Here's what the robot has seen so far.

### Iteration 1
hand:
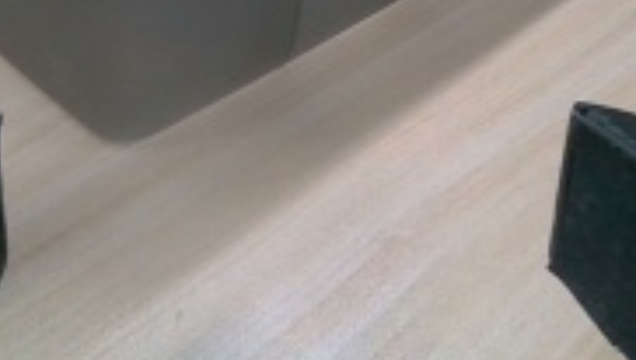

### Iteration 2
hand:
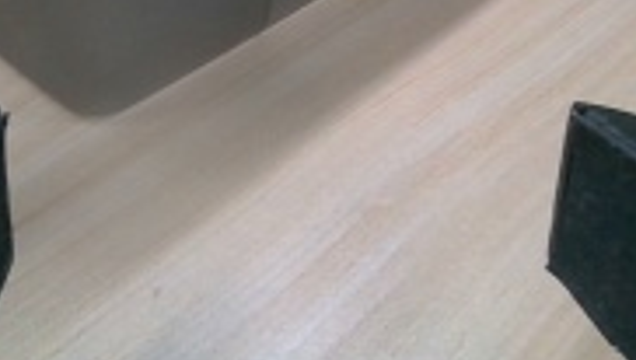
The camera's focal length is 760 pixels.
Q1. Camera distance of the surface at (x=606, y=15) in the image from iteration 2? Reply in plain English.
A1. Relative to the camera, the surface at (x=606, y=15) in the image from iteration 2 sits at a depth of 22.3 cm.

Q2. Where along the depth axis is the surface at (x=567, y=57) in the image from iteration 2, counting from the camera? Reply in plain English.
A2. The surface at (x=567, y=57) in the image from iteration 2 has a depth from the camera of 20.8 cm.

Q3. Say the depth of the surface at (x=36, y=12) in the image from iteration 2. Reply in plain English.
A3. The photo places the surface at (x=36, y=12) in the image from iteration 2 at a depth of 14.9 cm.

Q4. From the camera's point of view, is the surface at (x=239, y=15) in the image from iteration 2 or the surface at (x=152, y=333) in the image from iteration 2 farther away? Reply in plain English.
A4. Out of the surface at (x=152, y=333) in the image from iteration 2 and the surface at (x=239, y=15) in the image from iteration 2, the one further from the camera is the surface at (x=239, y=15) in the image from iteration 2.

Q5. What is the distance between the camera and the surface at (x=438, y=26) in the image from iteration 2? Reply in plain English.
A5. The distance from the camera to the surface at (x=438, y=26) in the image from iteration 2 is 21.0 cm.

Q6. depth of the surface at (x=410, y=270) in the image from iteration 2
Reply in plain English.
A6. The surface at (x=410, y=270) in the image from iteration 2 has a depth from the camera of 15.7 cm.

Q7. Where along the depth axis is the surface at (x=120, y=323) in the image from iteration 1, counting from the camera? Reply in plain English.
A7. The photo places the surface at (x=120, y=323) in the image from iteration 1 at a depth of 14.6 cm.

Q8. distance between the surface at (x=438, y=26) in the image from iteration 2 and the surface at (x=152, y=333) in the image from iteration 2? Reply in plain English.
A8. The Euclidean distance from the surface at (x=438, y=26) in the image from iteration 2 to the surface at (x=152, y=333) in the image from iteration 2 measures 11.8 cm.

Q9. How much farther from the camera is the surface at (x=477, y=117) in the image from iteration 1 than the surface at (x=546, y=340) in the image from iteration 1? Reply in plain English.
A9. The extra depth of the surface at (x=477, y=117) in the image from iteration 1 over the surface at (x=546, y=340) in the image from iteration 1 is 4.3 cm.

